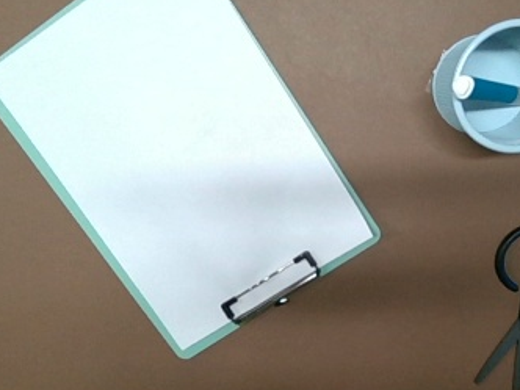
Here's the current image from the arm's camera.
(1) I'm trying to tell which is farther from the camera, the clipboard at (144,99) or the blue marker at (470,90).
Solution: The clipboard.
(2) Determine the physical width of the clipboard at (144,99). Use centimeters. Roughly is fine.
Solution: 22 cm.
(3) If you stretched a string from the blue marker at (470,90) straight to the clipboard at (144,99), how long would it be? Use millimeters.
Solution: 277 mm.
